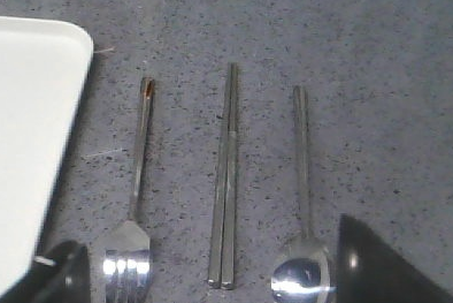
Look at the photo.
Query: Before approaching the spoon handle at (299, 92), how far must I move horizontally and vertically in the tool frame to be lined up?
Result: right by 6.5 cm; down by 5.6 cm
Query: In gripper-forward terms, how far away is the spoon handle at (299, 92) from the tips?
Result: 30.4 cm
